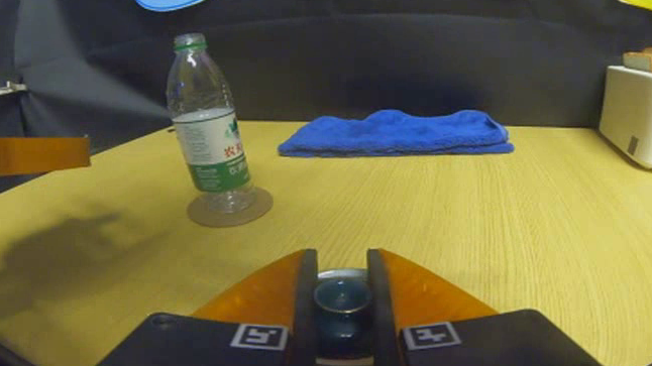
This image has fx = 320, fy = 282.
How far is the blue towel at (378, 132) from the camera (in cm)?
52.4
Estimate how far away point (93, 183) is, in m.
0.41
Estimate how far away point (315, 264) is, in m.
0.13
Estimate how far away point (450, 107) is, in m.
0.55
